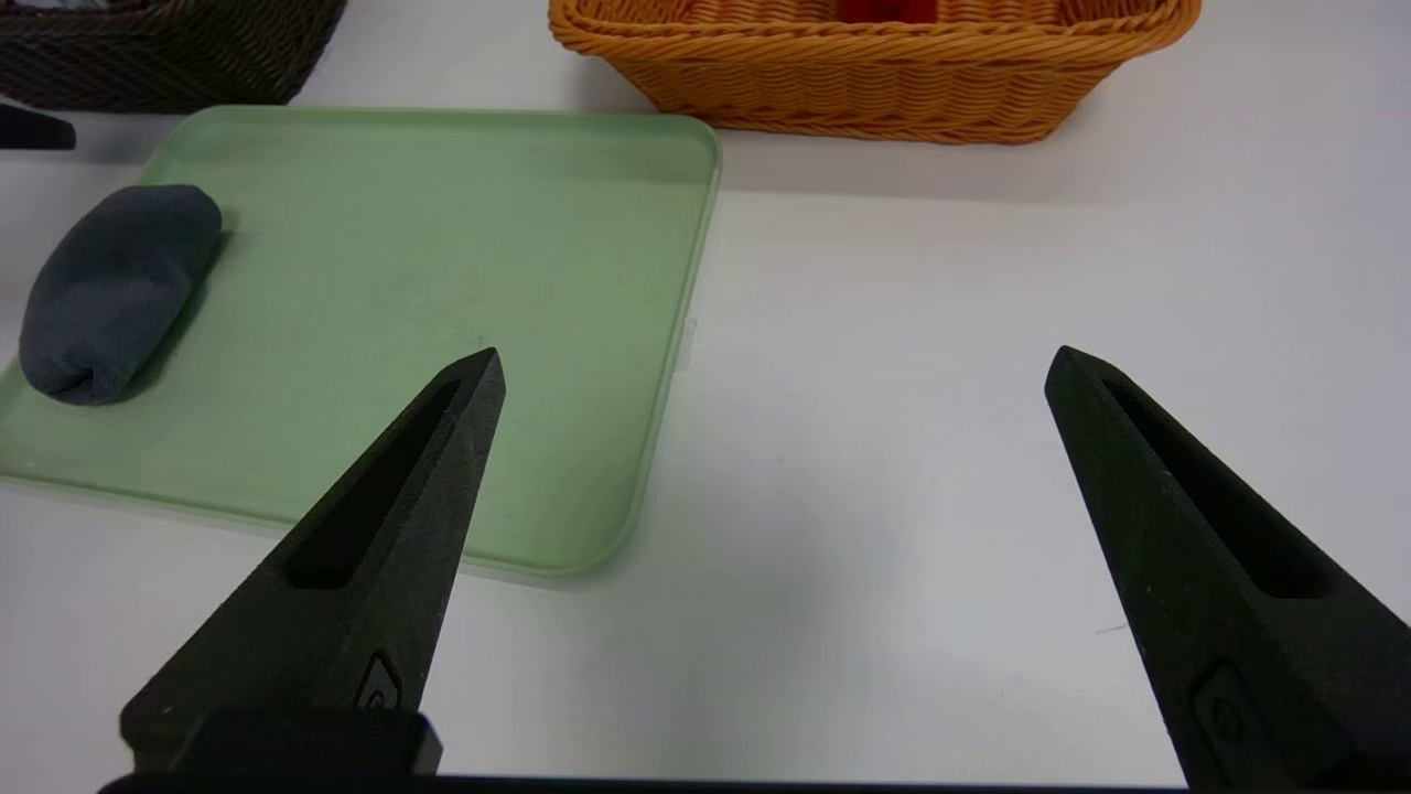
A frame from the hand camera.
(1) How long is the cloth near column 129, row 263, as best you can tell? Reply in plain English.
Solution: Around 13.0 centimeters, longest side.
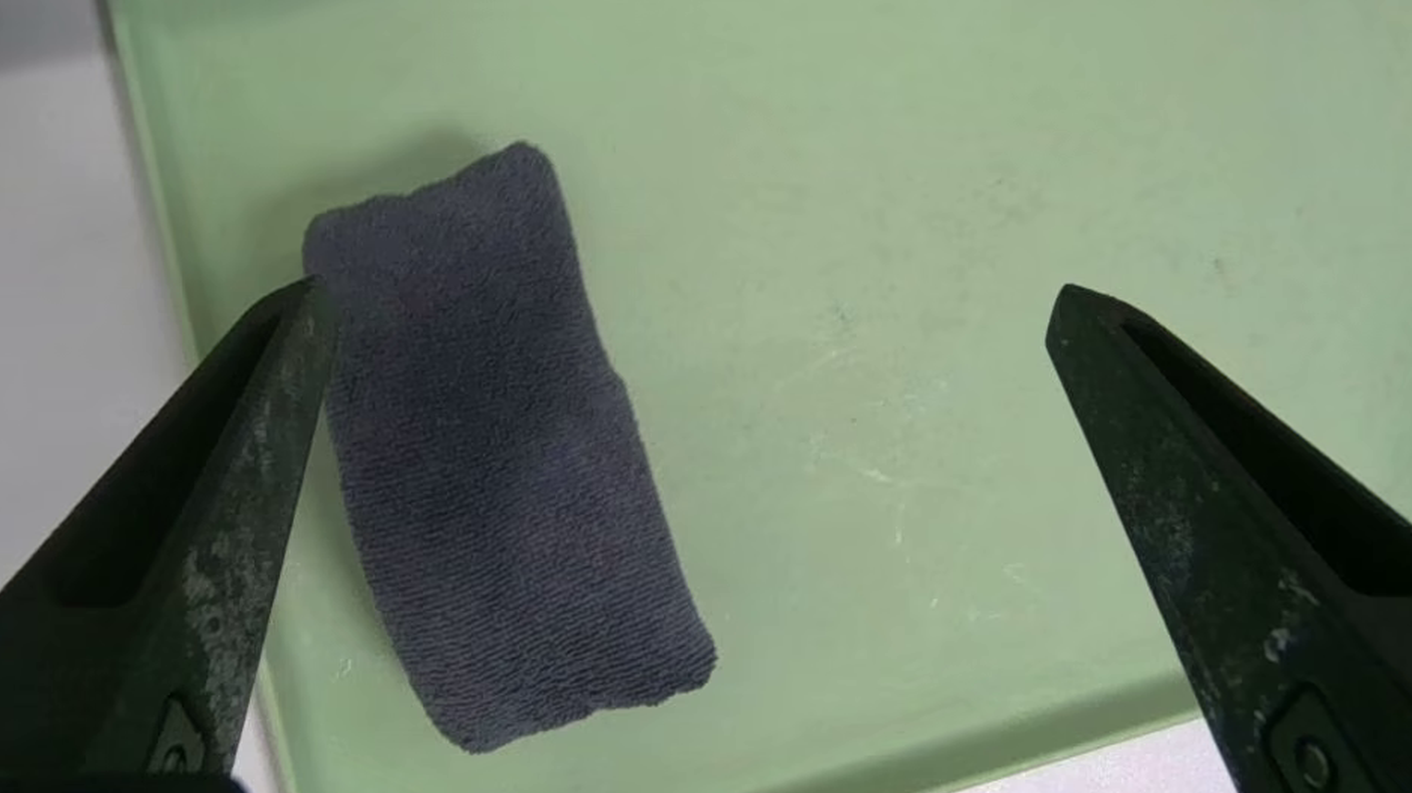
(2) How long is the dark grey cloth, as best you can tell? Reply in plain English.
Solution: Around 11.5 centimeters, longest side.
